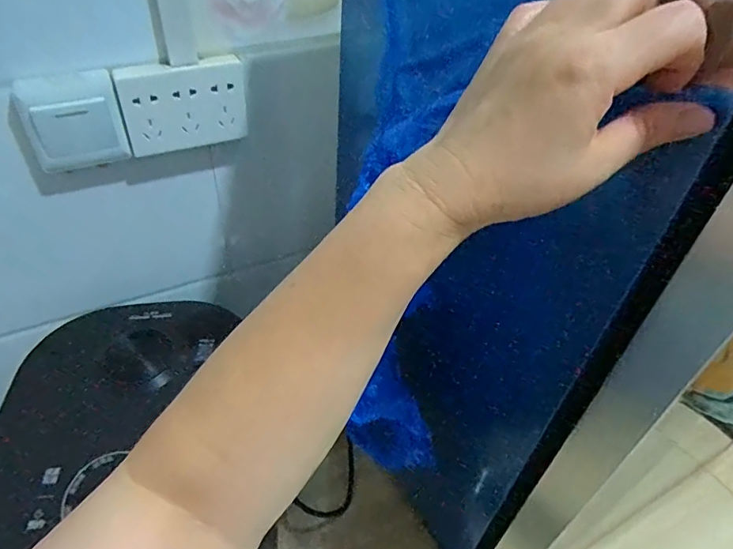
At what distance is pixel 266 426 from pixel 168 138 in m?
0.38

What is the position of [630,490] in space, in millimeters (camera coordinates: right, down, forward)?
(342, 285, 673)

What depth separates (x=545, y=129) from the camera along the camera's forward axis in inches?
7.40

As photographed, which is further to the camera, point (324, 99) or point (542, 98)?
point (324, 99)

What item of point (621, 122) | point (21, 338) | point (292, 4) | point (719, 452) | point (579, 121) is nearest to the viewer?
point (579, 121)

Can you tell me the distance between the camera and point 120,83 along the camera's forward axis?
0.42m

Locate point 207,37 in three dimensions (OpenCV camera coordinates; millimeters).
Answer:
(-168, -249, 473)

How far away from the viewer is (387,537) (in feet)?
1.92

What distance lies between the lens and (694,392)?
0.77 metres

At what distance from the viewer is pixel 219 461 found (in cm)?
20.7

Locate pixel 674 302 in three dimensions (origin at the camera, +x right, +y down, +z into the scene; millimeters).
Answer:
(330, 31, 558)

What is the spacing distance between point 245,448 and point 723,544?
2.286 feet

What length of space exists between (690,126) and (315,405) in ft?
0.64

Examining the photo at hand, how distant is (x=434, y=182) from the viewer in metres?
0.20

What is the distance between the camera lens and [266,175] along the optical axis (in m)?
0.60

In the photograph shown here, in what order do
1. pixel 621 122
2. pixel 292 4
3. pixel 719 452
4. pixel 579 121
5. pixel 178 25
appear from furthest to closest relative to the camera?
1. pixel 719 452
2. pixel 292 4
3. pixel 178 25
4. pixel 621 122
5. pixel 579 121

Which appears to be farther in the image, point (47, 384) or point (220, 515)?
point (47, 384)

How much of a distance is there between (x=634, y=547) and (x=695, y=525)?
9.4 cm

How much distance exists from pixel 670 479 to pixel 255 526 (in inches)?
26.58

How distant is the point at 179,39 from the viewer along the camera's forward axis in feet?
1.48

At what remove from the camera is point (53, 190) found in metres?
0.47

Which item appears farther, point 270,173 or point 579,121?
point 270,173

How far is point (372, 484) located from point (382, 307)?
1.573 ft
